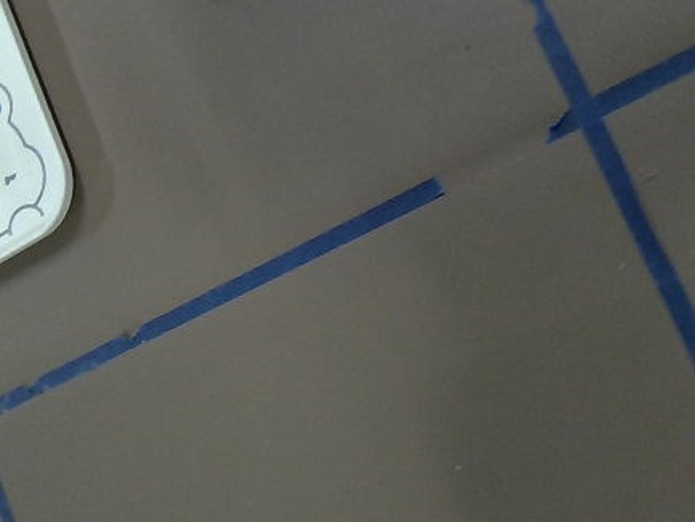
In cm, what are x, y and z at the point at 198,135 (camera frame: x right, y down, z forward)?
(-8.0, -6.7, 39.2)

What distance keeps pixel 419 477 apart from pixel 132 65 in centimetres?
26.5

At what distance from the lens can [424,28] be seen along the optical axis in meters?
0.347

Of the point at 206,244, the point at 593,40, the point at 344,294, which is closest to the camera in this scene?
the point at 593,40

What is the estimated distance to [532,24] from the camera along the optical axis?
33.1 centimetres

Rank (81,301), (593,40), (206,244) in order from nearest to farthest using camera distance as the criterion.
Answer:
(593,40) → (206,244) → (81,301)

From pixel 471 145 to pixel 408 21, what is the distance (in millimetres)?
67

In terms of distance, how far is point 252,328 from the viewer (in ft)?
1.276

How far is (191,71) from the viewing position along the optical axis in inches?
15.42

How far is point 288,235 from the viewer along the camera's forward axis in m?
0.378

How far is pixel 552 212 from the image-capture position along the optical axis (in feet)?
1.094

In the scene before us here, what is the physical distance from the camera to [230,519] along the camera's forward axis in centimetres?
40.0

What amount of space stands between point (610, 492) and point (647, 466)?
0.78 inches

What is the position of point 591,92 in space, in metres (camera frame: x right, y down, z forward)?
(0.107, -0.074, 0.324)

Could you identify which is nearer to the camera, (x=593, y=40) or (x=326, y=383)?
(x=593, y=40)

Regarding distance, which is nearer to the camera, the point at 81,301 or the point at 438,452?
the point at 438,452

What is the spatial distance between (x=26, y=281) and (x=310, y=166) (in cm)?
19.4

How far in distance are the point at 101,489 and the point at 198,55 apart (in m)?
0.250

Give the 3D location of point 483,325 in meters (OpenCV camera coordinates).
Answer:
(0.063, 0.030, 0.347)

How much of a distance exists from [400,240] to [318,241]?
0.043m

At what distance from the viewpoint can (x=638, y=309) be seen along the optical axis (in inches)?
12.77

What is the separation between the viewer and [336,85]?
36.4cm

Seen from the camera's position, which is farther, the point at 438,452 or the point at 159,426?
the point at 159,426
